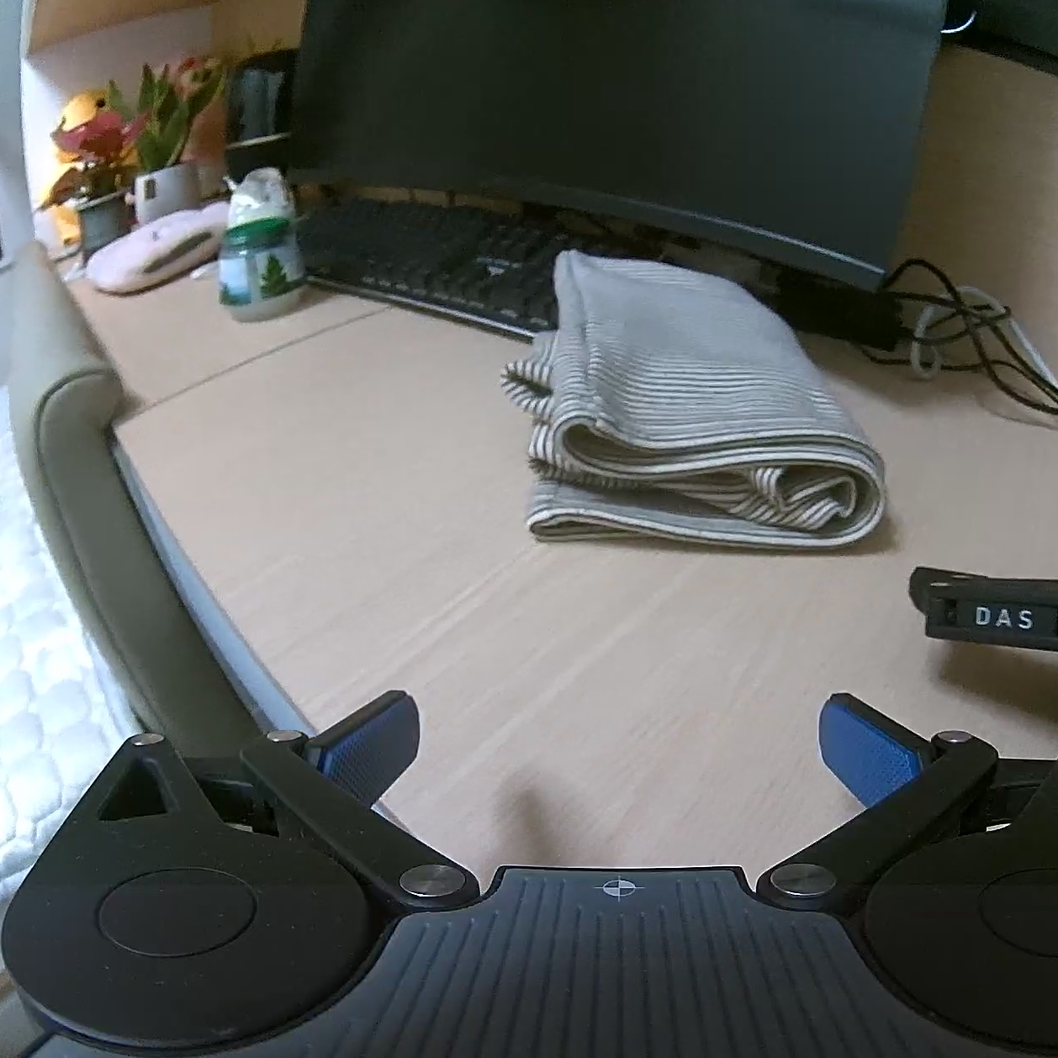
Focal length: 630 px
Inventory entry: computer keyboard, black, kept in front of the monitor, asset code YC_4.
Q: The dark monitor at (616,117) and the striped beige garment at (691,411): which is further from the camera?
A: dark monitor
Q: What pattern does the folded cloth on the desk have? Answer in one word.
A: Stripes
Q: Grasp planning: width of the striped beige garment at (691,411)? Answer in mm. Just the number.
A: 157
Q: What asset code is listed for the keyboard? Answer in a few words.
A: YC_4
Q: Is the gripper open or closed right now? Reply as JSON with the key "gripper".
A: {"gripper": "open"}
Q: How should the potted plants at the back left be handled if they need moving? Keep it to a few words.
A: Hold the pots, keep them upright
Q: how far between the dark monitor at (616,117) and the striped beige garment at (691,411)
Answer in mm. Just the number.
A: 265
